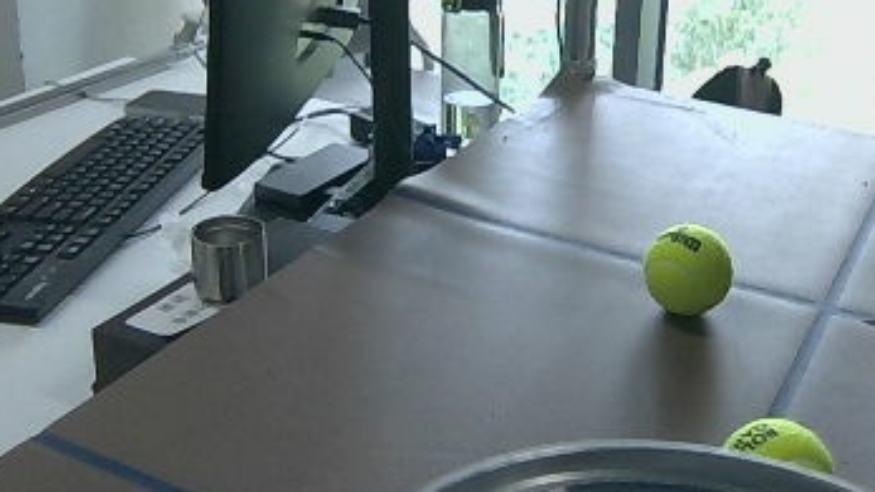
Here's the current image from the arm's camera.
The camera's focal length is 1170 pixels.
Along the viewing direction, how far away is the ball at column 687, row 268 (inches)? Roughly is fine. Close to 34 in.
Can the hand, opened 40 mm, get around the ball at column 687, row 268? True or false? false
